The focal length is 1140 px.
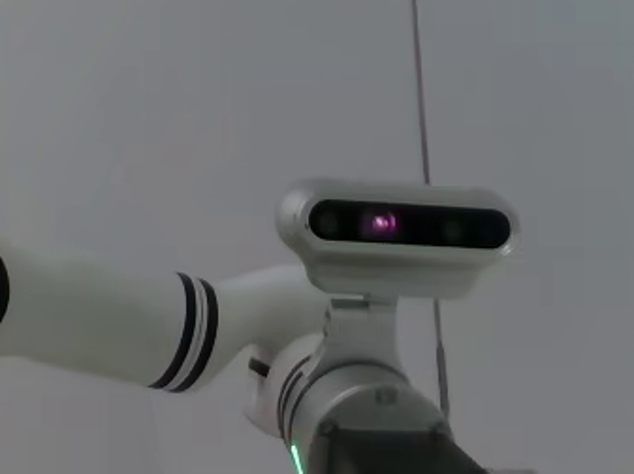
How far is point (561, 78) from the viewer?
76.0 centimetres

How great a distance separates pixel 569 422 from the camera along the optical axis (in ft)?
2.62

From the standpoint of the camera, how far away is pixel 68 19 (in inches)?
29.05

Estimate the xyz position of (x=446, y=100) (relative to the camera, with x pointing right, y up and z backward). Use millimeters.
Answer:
(86, 91, -758)

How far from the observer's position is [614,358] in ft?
2.60

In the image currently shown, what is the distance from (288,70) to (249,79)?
0.088 feet

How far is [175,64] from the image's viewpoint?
0.75 m

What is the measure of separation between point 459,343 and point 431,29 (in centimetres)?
21.3

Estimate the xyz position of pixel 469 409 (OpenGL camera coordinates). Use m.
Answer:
(0.104, -0.118, -0.791)

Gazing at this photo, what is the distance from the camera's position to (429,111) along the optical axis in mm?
759

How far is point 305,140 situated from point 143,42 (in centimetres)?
12.5

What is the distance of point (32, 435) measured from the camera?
772 mm

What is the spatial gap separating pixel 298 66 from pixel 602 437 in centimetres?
33.0

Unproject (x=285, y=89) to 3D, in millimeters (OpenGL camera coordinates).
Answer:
(-21, 98, -752)

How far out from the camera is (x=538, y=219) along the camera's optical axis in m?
0.77

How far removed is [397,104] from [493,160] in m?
0.07

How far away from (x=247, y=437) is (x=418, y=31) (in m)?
0.30

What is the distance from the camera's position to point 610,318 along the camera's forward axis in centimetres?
78.8
